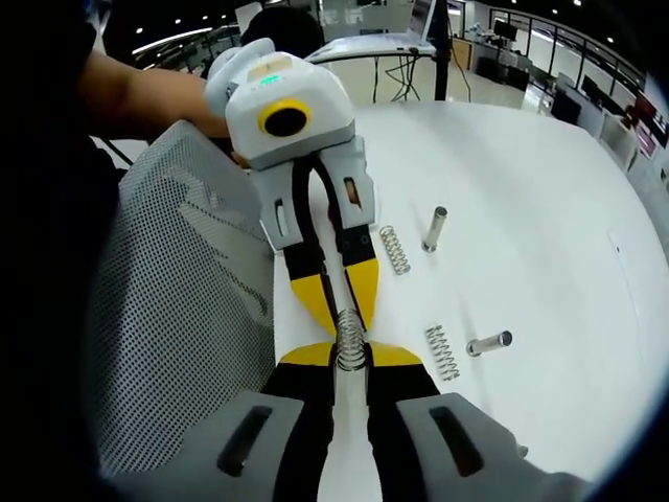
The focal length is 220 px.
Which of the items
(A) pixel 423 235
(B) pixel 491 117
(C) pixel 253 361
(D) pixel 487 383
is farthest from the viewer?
(B) pixel 491 117

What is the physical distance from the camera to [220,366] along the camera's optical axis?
157mm

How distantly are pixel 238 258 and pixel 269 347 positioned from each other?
10.8 cm

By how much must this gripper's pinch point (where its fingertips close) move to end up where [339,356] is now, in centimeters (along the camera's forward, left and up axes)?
(-1.1, 0.6, 0.2)

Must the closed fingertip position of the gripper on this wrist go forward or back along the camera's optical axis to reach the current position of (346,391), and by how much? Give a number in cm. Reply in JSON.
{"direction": "forward", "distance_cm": 3.4}

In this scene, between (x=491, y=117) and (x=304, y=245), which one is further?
(x=491, y=117)

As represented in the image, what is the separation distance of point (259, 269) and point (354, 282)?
0.17m

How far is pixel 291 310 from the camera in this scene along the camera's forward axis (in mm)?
209

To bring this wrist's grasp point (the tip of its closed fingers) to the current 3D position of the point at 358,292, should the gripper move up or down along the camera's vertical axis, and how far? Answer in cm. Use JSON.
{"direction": "up", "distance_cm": 3.5}

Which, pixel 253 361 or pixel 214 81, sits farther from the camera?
pixel 253 361

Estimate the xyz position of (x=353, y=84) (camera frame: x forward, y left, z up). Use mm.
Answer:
(687, -44, 639)

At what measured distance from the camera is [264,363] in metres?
0.21

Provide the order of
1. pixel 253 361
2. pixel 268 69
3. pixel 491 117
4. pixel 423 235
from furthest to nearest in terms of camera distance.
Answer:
pixel 491 117 → pixel 423 235 → pixel 253 361 → pixel 268 69

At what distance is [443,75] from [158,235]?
0.72 metres

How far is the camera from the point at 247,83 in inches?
3.02

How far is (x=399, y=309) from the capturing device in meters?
0.19

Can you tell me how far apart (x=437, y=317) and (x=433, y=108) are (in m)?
0.47

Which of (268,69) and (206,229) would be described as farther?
(206,229)

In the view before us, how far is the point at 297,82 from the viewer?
7.7 centimetres

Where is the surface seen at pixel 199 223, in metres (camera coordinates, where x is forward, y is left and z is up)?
(0.190, 0.145, 0.026)

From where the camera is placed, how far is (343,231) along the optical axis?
0.14 metres

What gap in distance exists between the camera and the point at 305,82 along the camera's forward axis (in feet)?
0.25

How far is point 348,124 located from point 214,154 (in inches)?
7.13

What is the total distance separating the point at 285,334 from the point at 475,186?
0.988 ft

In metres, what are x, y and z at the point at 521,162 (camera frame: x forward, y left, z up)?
(0.286, -0.329, 0.159)

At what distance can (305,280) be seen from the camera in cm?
13.8

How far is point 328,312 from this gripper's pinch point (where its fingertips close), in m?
0.03
